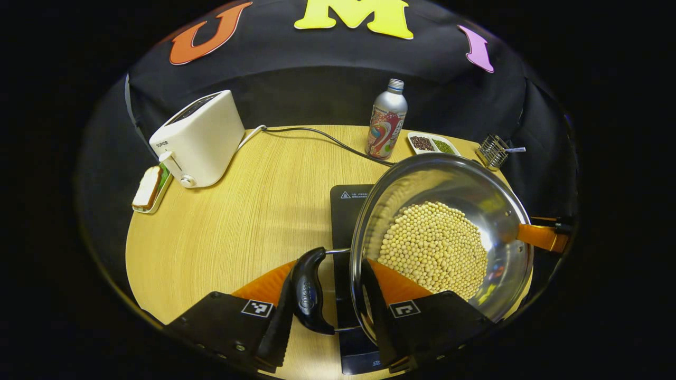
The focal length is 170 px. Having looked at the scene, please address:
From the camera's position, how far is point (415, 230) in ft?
0.601

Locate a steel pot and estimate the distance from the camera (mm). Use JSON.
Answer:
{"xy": [449, 180], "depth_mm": 185}

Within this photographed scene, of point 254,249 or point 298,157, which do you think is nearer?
point 254,249

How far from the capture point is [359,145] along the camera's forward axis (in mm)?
354

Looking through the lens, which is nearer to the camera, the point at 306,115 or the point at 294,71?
the point at 294,71

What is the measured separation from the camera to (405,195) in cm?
18.8

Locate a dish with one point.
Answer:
[151, 187]

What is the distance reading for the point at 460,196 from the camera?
195mm

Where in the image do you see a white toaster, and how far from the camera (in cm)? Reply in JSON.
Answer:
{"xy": [198, 136], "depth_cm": 19.5}

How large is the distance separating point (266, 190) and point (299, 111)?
312 mm

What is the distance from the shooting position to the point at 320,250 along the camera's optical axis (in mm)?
134

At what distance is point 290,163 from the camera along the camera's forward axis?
0.317 meters

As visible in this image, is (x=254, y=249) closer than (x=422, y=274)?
No

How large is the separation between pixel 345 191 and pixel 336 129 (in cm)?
26.1

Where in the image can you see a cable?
[330, 137]

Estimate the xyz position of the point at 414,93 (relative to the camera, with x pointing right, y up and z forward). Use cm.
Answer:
(23.3, 34.1, 38.4)

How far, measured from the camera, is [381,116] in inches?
9.58

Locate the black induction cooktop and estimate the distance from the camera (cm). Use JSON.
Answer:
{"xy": [349, 206], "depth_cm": 19.6}

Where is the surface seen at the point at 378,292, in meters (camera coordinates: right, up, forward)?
(0.026, -0.069, 0.084)

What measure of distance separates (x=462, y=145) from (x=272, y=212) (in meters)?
0.536

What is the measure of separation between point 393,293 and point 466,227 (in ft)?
0.607

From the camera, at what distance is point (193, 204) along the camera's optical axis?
0.242 m
